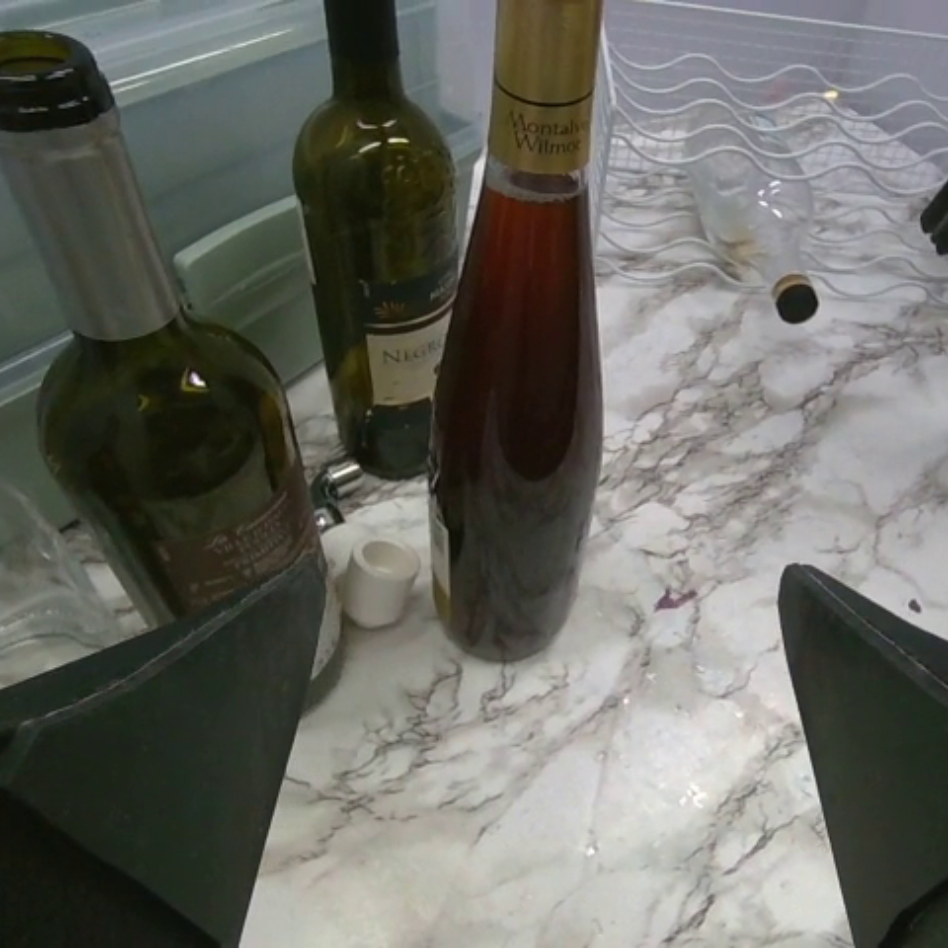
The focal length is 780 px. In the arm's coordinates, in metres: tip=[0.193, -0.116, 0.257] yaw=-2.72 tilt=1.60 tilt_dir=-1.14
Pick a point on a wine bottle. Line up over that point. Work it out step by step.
Wine bottle: at (168, 443)
Going straight down, the gripper lands at: (507, 905)
Offset right in the picture ~ -0.113 m
Offset up in the picture ~ 0.077 m
Picture right, in the arm's axes = (cos(yaw), sin(yaw)) = (cos(-2.72), sin(-2.72)) = (-0.912, -0.409)
Picture up, in the arm's axes = (-sin(yaw), cos(yaw)) = (0.409, -0.912)
Move = offset right * picture right + offset up * picture up = -0.113 * (-0.912, -0.409) + 0.077 * (0.409, -0.912) = (0.135, -0.024) m
Goal = tip + move = (0.193, -0.116) + (0.135, -0.024) = (0.328, -0.140) m
Distance to move = sqrt(0.135**2 + (-0.024)**2) = 0.137 m
Already lined up (within 0.02 m)? 0.137 >= 0.02, so no
